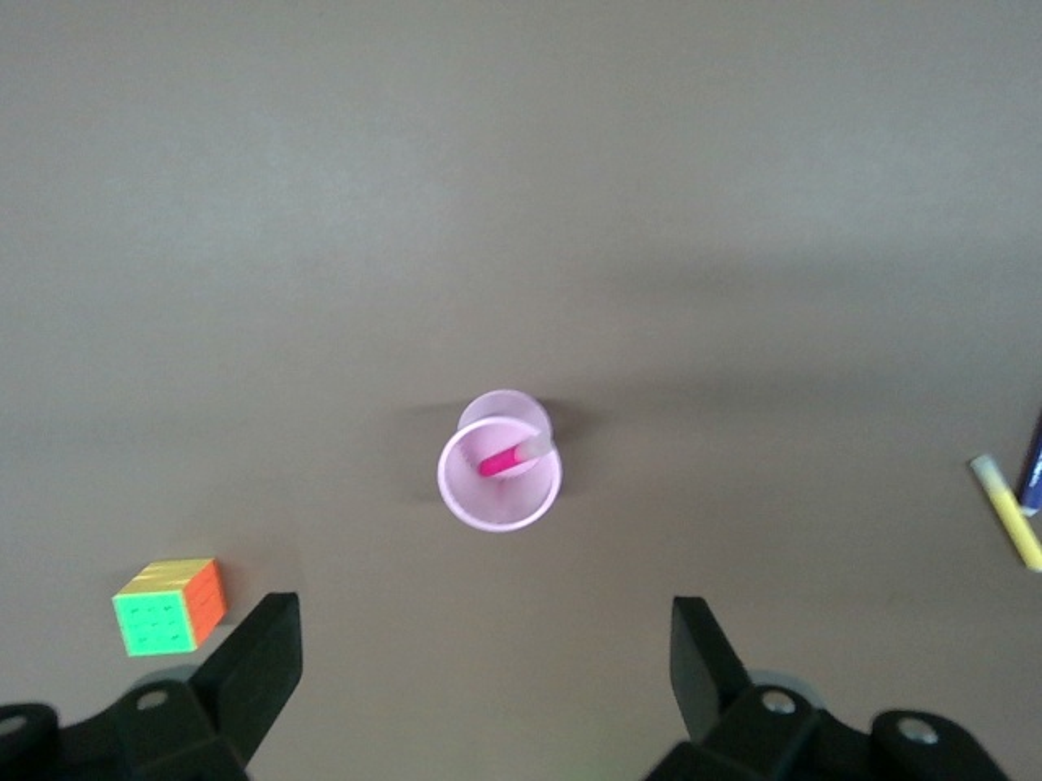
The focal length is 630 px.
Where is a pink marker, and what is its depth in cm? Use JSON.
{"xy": [533, 448], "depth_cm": 45.7}
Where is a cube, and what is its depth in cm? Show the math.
Location: (171, 606)
Endpoints: (165, 562), (174, 653)
Size in pixels = √((174 - 165)² + (653 - 562)²) = 91 px
Actual size ≈ 8.1 cm
Distance from the camera = focal length · actual size / size in pixels = 630 · 8.1 / 91 = 56.1 cm
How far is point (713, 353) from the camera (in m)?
0.542
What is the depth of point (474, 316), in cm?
53.4
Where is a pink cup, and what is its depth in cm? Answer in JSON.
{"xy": [512, 500], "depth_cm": 51.7}
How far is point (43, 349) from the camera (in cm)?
54.0
